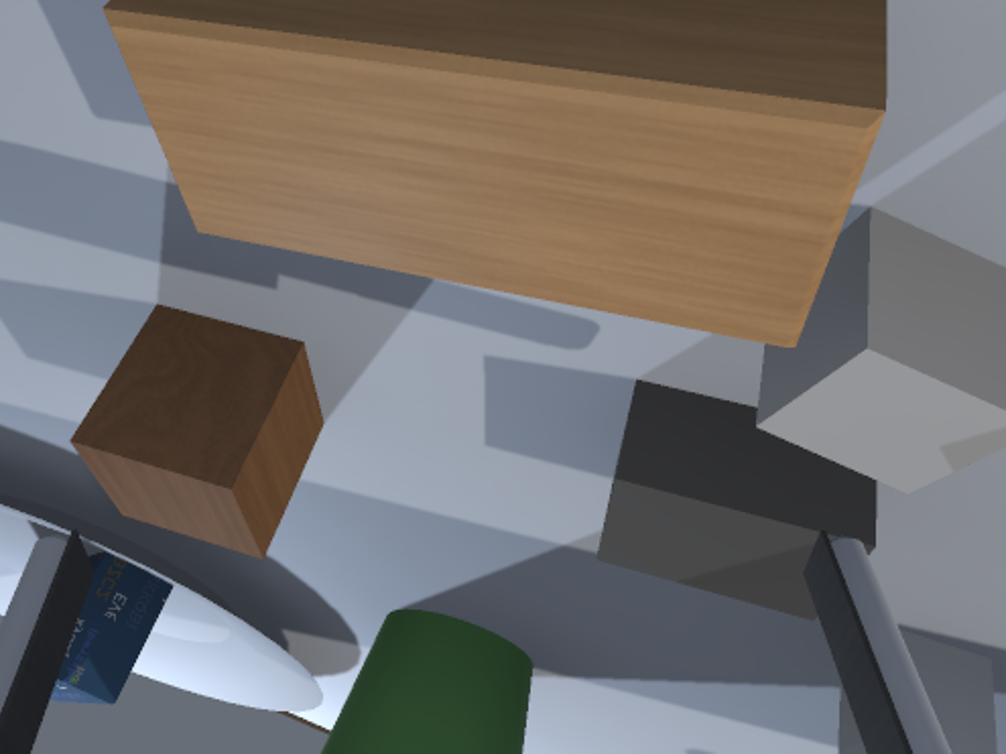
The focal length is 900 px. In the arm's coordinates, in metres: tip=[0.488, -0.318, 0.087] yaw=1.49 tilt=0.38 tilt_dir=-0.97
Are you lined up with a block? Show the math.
Block: pixel (726, 500)
Going straight down, the gripper lands at: (529, 297)
Gap right in the picture ≈ 0.037 m
Gap up in the picture ≈ -0.015 m
Picture right, in the arm's axes = (cos(yaw), sin(yaw)) = (cos(1.49), sin(1.49)) = (0.081, 0.997)
Picture up, in the arm's axes = (-sin(yaw), cos(yaw)) = (-0.997, 0.081)
Move = gap right × picture right + gap up × picture up = 0.037 × (0.081, 0.997) + (-0.015) × (-0.997, 0.081) = (0.018, 0.036) m
Goal = tip + move = (0.488, -0.318) + (0.018, 0.036) = (0.506, -0.282) m
Distance to move = √(0.018² + 0.036²) = 0.040 m
Lined up (within 0.02 m)? 0.040 ≥ 0.02, so no
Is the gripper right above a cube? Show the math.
Cube: pixel (950, 694)
Going straight down, the gripper lands at: (529, 297)
Gap right in the picture ≈ 0.100 m
Gap up in the picture ≈ -0.087 m
Picture right, in the arm's axes = (cos(yaw), sin(yaw)) = (cos(1.49), sin(1.49)) = (0.081, 0.997)
Picture up, in the arm's axes = (-sin(yaw), cos(yaw)) = (-0.997, 0.081)
Move = gap right × picture right + gap up × picture up = 0.100 × (0.081, 0.997) + (-0.087) × (-0.997, 0.081) = (0.095, 0.093) m
Goal = tip + move = (0.488, -0.318) + (0.095, 0.093) = (0.583, -0.225) m
Distance to move = √(0.095² + 0.093²) = 0.133 m
Lined up (within 0.02 m)? 0.133 ≥ 0.02, so no
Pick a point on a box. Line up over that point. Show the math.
Box: pixel (110, 631)
Going straight down, the gripper lands at: (529, 297)
Gap right in the picture ≈ -0.134 m
Gap up in the picture ≈ -0.221 m
Picture right, in the arm's axes = (cos(yaw), sin(yaw)) = (cos(1.49), sin(1.49)) = (0.081, 0.997)
Picture up, in the arm's axes = (-sin(yaw), cos(yaw)) = (-0.997, 0.081)
Move = gap right × picture right + gap up × picture up = -0.134 × (0.081, 0.997) + (-0.221) × (-0.997, 0.081) = (0.209, -0.151) m
Goal = tip + move = (0.488, -0.318) + (0.209, -0.151) = (0.697, -0.469) m
Distance to move = √(0.209² + (-0.151)²) = 0.258 m
Lined up before the move (within 0.02 m)? 0.258 ≥ 0.02, so no
